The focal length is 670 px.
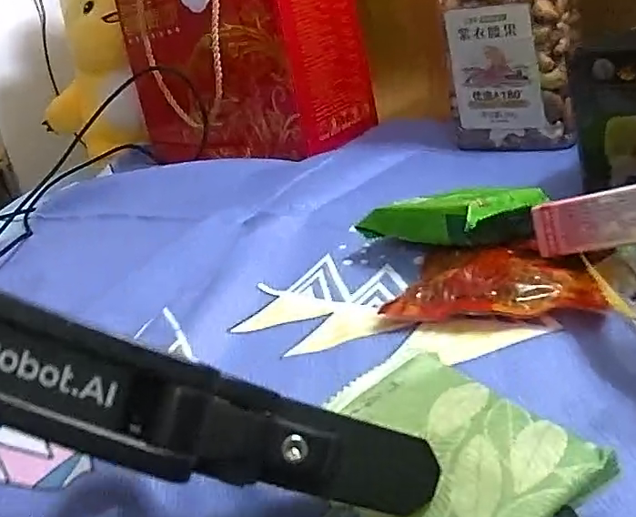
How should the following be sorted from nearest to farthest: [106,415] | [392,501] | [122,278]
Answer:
[106,415], [392,501], [122,278]

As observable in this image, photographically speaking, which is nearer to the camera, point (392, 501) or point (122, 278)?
point (392, 501)

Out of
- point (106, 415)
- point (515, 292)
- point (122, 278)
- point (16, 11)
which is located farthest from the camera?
point (16, 11)

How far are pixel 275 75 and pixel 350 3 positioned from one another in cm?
9.9

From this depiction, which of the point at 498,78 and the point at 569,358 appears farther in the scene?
the point at 498,78

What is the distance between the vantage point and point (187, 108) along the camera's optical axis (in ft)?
1.95

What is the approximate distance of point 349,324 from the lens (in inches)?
11.01

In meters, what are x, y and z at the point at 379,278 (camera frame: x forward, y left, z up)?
(0.308, -0.028, -0.009)

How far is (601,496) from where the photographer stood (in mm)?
159

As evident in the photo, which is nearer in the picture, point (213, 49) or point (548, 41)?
point (548, 41)

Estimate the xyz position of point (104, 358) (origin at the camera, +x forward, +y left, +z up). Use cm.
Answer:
(9.6, 3.2, -1.4)

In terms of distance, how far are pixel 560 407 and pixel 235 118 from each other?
0.43 metres

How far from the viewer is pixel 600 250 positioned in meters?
0.25

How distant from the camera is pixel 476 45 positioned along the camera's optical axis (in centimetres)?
44.1

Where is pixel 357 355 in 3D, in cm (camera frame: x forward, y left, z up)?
(25.6, -1.5, -3.7)

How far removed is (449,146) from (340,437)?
40.6 centimetres

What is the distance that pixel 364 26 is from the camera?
59.5cm

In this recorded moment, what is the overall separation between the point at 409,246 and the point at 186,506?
0.17 m

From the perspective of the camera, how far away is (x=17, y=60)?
2.741ft

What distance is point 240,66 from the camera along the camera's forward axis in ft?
1.78

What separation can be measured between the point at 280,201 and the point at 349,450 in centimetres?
32.4

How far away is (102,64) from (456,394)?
0.61 m

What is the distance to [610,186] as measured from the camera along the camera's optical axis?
321mm
